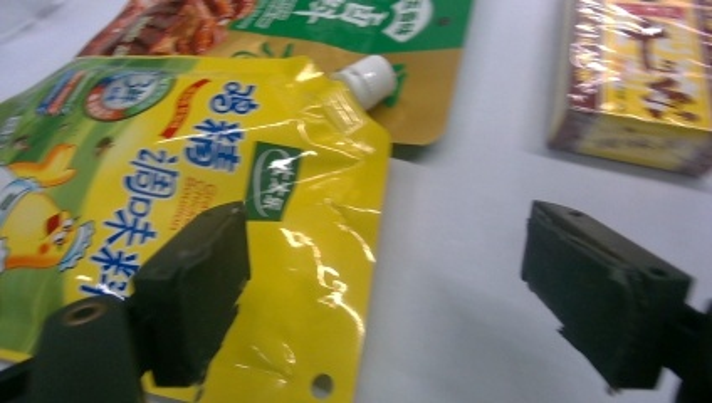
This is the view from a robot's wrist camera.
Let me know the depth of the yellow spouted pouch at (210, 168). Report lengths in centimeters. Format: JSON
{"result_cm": 14.1}

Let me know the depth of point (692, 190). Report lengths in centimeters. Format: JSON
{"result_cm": 14.6}

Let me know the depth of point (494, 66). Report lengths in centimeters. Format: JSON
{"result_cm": 18.9}

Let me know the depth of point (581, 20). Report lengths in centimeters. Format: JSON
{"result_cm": 16.4}

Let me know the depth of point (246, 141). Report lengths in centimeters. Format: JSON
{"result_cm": 14.4}

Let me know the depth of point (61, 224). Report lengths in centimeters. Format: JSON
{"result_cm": 13.5}

